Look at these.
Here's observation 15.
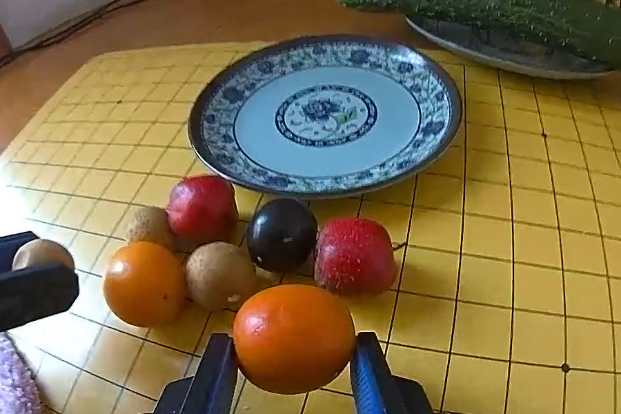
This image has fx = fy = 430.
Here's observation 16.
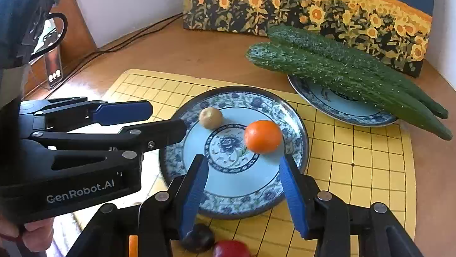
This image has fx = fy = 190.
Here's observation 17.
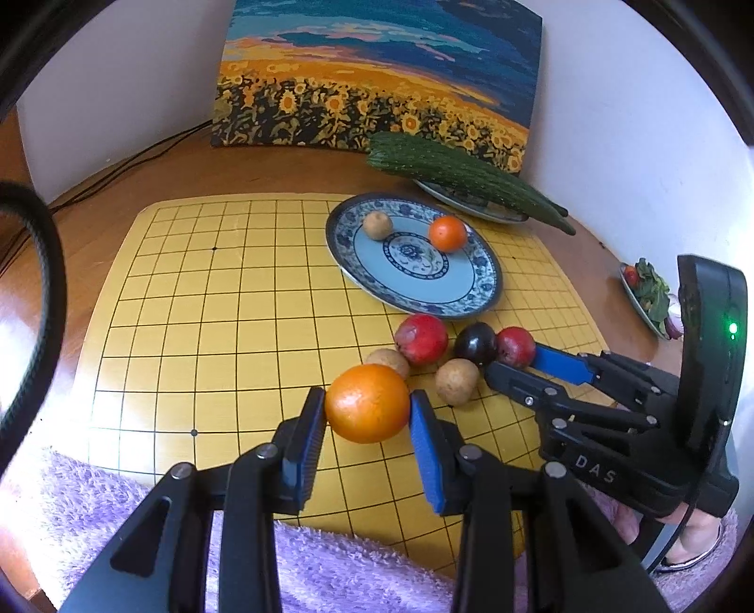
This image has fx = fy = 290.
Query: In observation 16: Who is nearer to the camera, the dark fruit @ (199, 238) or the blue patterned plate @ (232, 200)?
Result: dark fruit
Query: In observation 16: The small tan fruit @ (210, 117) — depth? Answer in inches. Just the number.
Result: 7.8
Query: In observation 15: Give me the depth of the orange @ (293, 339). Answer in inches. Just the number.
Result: 4.3
